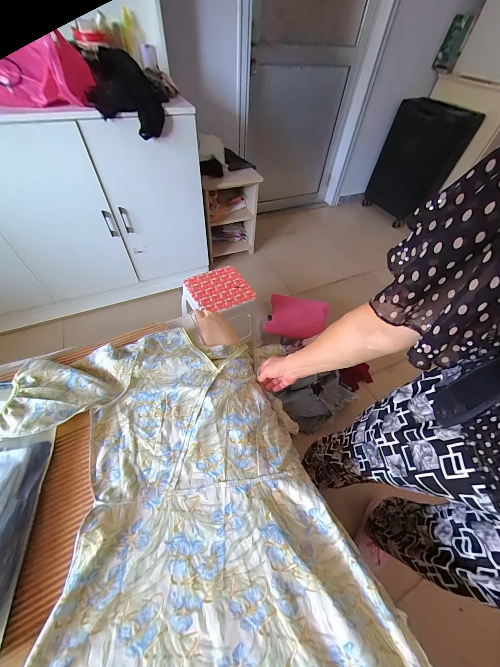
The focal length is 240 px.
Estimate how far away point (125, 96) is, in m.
0.845
